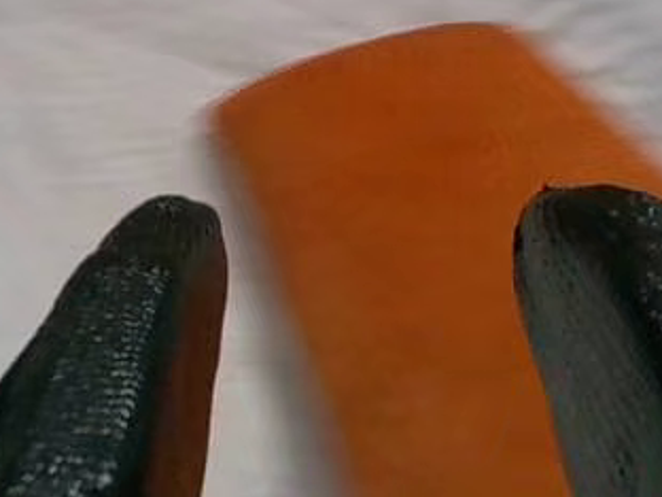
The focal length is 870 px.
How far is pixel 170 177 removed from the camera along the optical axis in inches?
21.81

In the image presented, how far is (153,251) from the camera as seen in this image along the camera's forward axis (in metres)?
0.079

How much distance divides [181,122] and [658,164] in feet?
1.049

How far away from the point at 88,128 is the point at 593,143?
33.3cm

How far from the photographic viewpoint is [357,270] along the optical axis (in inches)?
15.78

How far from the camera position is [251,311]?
0.480m

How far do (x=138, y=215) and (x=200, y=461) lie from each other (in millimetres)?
25

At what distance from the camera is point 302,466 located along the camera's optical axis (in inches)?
16.20

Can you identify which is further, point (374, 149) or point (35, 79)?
point (35, 79)

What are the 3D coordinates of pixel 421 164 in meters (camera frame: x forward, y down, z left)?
(0.435, -0.043, -0.045)

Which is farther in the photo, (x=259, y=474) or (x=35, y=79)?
(x=35, y=79)

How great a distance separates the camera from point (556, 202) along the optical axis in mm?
95

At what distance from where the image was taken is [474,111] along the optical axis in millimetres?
459

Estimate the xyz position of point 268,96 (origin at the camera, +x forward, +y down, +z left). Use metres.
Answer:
(0.537, -0.096, 0.040)

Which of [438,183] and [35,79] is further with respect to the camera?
[35,79]

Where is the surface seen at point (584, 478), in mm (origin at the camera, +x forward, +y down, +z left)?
(85, 22, -24)

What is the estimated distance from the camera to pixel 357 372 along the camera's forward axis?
0.369m

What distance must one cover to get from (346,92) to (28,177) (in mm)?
209

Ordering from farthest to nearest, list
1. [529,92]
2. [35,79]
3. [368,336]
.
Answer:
[35,79], [529,92], [368,336]

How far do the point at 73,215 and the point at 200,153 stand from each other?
10.0 cm

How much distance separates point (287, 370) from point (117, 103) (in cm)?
26.1

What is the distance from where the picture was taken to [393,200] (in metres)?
0.422

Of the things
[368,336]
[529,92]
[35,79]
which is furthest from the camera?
[35,79]
